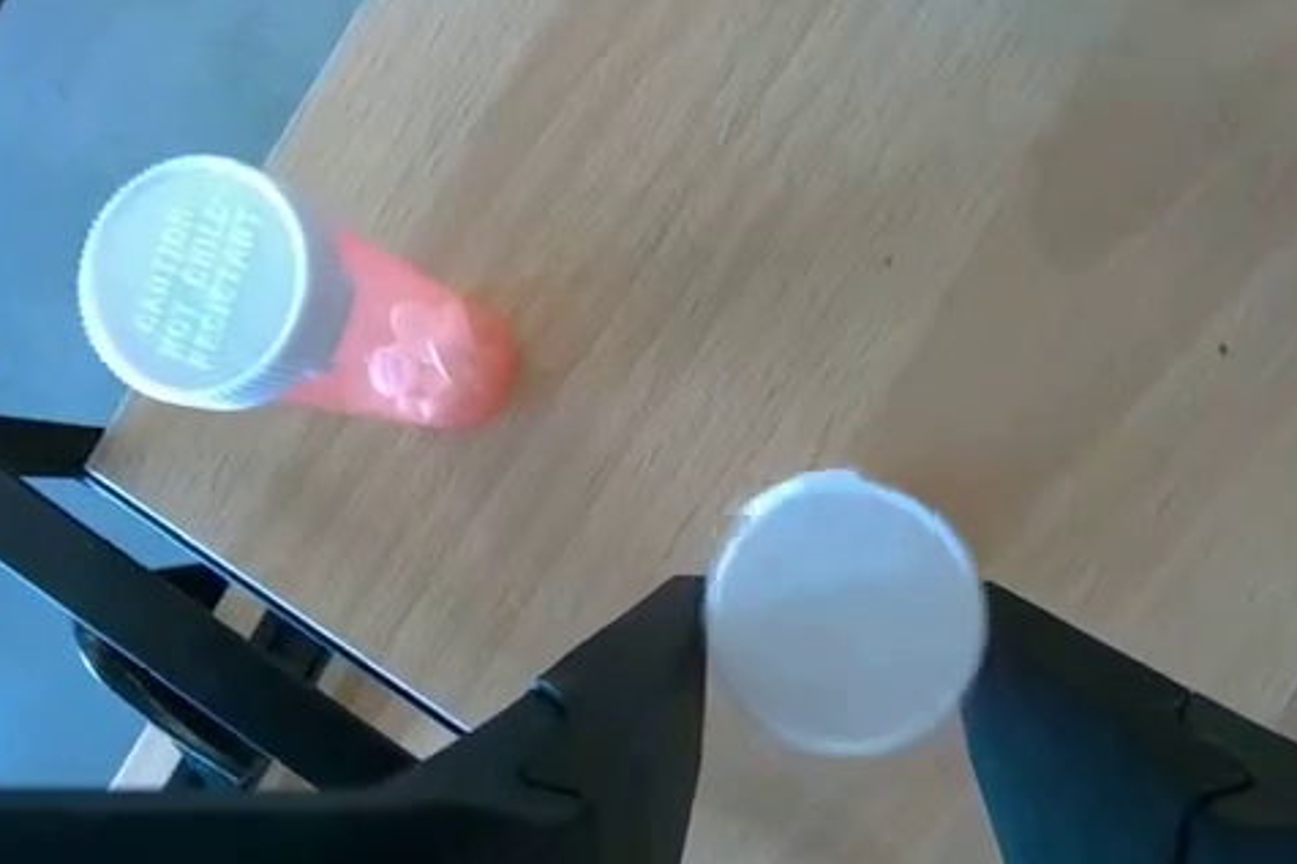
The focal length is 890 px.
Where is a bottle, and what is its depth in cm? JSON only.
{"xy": [254, 309], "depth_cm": 9.1}
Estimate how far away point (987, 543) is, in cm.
14.0
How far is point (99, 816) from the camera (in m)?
0.034
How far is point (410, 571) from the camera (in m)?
0.150
